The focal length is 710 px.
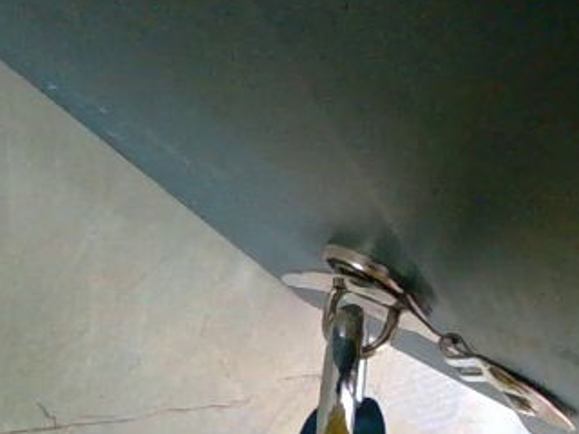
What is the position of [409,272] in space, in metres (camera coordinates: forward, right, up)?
(0.088, 0.015, -0.007)

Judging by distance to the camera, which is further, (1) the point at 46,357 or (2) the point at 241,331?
(2) the point at 241,331

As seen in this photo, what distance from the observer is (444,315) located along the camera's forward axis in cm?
9.8

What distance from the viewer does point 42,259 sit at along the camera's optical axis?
10.2cm

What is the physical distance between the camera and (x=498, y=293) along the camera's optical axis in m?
0.078

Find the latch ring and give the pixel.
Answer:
(368, 286)

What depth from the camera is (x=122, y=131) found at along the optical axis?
0.304 ft

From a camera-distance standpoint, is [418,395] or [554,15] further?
[418,395]

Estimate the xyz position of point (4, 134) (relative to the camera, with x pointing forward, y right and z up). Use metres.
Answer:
(0.089, -0.035, 0.010)

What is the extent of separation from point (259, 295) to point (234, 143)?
0.273ft

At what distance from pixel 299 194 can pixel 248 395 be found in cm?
10.0

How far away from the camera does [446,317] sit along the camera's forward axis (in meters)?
0.099

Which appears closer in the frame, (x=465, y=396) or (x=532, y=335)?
(x=532, y=335)

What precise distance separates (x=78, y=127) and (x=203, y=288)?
0.048 metres

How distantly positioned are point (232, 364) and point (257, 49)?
114 millimetres

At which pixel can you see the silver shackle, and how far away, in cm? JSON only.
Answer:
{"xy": [341, 353], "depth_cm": 9.4}

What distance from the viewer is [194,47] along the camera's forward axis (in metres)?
0.058

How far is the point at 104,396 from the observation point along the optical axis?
0.125m

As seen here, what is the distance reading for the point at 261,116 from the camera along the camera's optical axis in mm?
65
